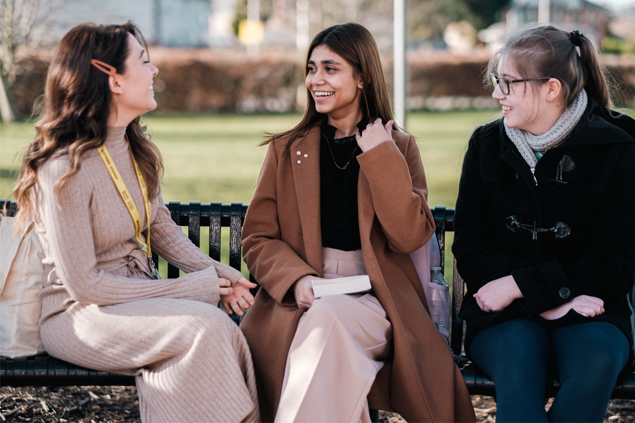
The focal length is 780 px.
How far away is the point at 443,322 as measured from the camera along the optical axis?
3545 millimetres

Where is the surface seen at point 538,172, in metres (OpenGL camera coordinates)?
(0.98, 0.17, -3.44)

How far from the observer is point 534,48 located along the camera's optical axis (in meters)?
3.42

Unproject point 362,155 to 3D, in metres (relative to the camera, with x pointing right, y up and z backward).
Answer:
(0.20, 0.25, -3.43)

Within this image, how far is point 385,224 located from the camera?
3.43m

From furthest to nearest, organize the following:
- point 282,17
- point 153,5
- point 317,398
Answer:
point 282,17 → point 153,5 → point 317,398

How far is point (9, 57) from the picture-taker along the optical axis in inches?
693

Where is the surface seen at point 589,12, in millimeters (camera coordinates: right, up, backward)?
(24061, 17573, -68750)

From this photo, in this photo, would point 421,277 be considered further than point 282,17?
No

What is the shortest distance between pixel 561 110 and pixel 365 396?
1.55m

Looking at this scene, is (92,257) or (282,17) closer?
(92,257)

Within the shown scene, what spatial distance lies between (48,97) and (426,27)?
61.6 meters

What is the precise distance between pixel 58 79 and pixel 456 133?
2027 centimetres

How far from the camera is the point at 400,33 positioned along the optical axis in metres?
9.12

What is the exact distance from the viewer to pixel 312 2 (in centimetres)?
5053

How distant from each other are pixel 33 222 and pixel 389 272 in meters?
1.60

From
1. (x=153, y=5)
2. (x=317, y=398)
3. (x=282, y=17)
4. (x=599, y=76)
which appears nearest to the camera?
(x=317, y=398)

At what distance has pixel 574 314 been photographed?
3217mm

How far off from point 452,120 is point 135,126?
25793 millimetres

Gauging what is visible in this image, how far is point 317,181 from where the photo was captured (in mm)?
3641

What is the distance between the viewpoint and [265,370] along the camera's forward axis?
333 centimetres

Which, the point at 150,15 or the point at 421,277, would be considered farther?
the point at 150,15

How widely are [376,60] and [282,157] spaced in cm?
67
